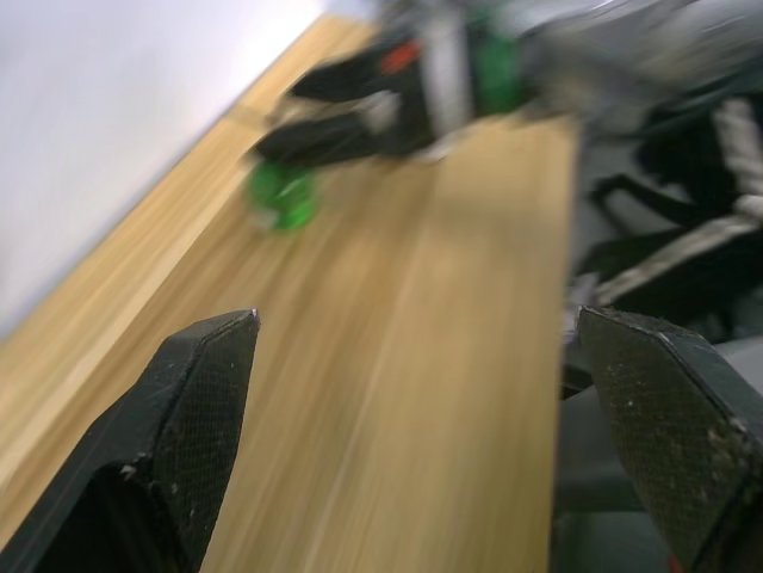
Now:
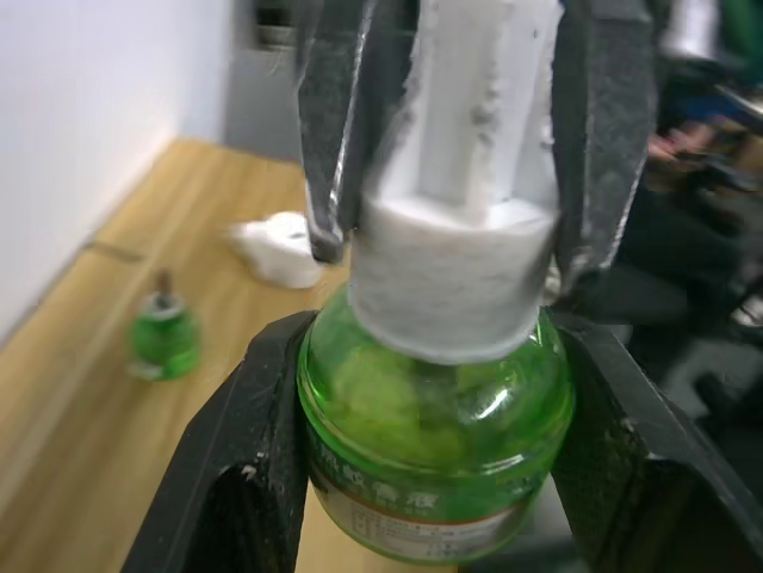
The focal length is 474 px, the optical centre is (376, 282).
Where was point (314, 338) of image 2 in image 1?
moved
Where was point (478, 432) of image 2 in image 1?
out of view
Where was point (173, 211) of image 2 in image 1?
hidden
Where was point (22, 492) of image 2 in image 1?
[151, 306]
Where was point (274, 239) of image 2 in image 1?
hidden
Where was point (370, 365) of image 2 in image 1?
out of view
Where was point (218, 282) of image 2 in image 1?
hidden
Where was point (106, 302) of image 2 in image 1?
[237, 159]
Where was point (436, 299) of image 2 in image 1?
out of view
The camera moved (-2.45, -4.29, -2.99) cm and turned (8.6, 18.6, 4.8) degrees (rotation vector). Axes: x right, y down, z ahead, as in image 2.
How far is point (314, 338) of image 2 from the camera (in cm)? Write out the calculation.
Same point in image 1: it moved, so can't triangulate
Estimated depth ≈ 7.0 cm
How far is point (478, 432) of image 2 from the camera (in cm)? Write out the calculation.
Same point in image 1: out of view, so can't triangulate
Estimated depth ≈ 6.1 cm
